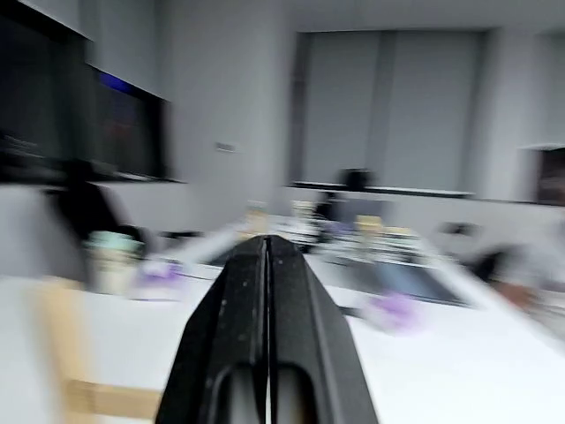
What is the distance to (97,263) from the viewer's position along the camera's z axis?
2.248 ft

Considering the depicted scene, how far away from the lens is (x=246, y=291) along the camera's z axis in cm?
6.8

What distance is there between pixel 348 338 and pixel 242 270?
0.106 feet

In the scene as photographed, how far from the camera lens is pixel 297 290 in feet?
0.221

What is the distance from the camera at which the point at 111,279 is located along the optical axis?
0.701 metres

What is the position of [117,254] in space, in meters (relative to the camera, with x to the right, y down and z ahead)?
(-0.405, 0.069, 0.696)

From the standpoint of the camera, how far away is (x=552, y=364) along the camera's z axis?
0.530 metres

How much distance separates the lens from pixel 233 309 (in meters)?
0.064

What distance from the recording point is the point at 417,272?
100.3 centimetres

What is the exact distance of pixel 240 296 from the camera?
67mm

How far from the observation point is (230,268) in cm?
7.7

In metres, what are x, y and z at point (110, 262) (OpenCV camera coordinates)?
(-0.420, 0.089, 0.691)

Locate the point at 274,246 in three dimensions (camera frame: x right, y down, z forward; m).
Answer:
(0.000, 0.006, 0.085)
